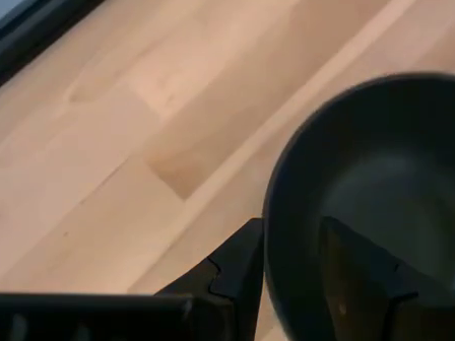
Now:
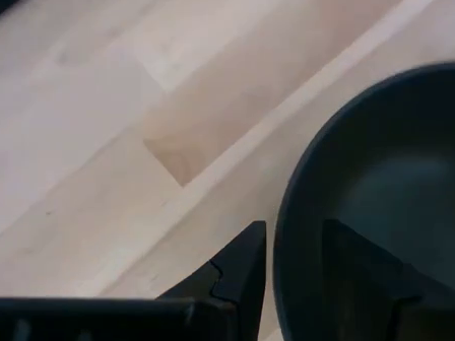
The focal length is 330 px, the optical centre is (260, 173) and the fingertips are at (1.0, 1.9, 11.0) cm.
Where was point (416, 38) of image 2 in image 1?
[381, 54]
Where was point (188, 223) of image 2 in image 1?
[191, 233]
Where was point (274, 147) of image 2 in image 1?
[264, 160]
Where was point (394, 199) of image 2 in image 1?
[369, 194]
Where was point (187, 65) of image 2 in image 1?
[181, 96]
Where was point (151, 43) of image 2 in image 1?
[150, 80]
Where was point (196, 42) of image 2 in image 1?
[188, 76]
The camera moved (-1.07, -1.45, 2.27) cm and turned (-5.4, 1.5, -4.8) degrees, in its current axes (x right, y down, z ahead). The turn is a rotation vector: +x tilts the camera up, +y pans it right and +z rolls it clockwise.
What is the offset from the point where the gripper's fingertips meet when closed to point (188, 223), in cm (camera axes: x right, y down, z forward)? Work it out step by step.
In image 1: (191, 233)
Lens distortion: small
Without the rotation = (191, 233) rotated by (5.4, -1.5, 4.8) degrees = (179, 195)
Disparity in y = 195 - 223 = -28 px
Pixels from centre = 195 - 173 = 22 px
Depth = (focal length * move down - pixels from centre * move ahead) / disparity = (330 * (-1.45) - 22 * 2.27) / (-28) = (-478.5 - 49.94) / (-28) = -528.44 / (-28) = 18.9 cm
Right of the camera = (x - centre x) * depth / focal length = (188 - 260) * 18.9 / 330 = -4.1 cm
Down from the camera = (y - centre y) * depth / focal length = (223 - 173) * 18.9 / 330 = 2.9 cm
From the fingertips = (right, down, depth) - fingertips = (-4.1, 2.9, 18.9) - (1.0, 1.9, 11.0) = (-5.1, 1.0, 7.9) cm
Would the fingertips close on that exact spot? no
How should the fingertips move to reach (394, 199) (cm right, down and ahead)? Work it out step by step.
In image 1: (369, 194)
Lens distortion: small
Without the rotation = (369, 194) rotated by (5.4, -1.5, 4.8) degrees = (358, 171)
Disparity in x = 358 - 394 = -36 px
Pixels from centre = 358 - 260 = 98 px
Depth = (focal length * move right - pixels from centre * move ahead) / disparity = (330 * (-1.07) - 98 * 2.27) / (-36) = (-353.1 - 222.46) / (-36) = -575.56 / (-36) = 16.0 cm
Right of the camera = (x - centre x) * depth / focal length = (394 - 260) * 16.0 / 330 = 6.5 cm
Down from the camera = (y - centre y) * depth / focal length = (199 - 173) * 16.0 / 330 = 1.3 cm
From the fingertips = (right, down, depth) - fingertips = (6.5, 1.3, 16.0) - (1.0, 1.9, 11.0) = (5.5, -0.6, 5.0) cm
Would the fingertips close on that exact spot? no
